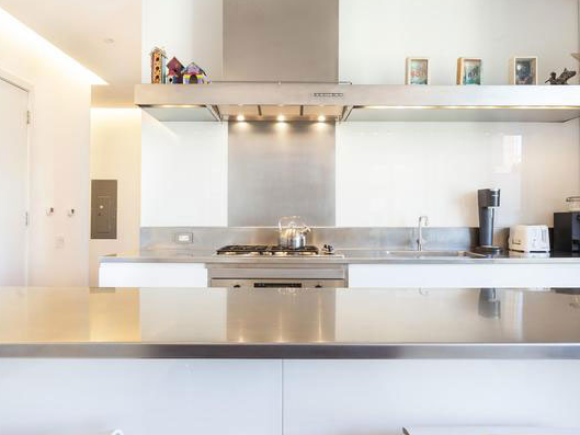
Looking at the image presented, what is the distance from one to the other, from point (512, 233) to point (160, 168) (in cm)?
243

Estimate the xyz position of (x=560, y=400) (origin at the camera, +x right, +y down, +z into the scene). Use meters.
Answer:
(0.58, 0.39, 0.96)

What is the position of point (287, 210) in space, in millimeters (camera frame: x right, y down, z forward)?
(-18, -48, 3070)

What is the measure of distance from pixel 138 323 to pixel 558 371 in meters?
0.89

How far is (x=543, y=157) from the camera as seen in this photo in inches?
120

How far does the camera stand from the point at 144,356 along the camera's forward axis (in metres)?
0.70

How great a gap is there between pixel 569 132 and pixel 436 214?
108 centimetres

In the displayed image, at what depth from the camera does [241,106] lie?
104 inches

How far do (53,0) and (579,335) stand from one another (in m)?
3.54

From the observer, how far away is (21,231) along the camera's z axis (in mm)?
3650

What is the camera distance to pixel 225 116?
2962mm

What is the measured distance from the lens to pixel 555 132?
3.05 m

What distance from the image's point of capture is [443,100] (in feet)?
8.34

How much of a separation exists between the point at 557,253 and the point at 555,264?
384mm

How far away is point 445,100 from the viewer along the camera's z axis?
2.54m

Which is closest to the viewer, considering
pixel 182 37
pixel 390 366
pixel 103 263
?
pixel 390 366

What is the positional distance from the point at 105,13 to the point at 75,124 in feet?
5.58

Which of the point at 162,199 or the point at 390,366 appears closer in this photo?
the point at 390,366

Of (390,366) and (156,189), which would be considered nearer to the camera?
(390,366)

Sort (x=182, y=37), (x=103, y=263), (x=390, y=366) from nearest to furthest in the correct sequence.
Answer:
(x=390, y=366)
(x=103, y=263)
(x=182, y=37)

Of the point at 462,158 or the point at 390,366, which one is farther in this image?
the point at 462,158

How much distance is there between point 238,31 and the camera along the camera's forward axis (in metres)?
2.75

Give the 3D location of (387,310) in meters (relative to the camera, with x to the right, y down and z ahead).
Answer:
(0.22, 0.21, 0.99)
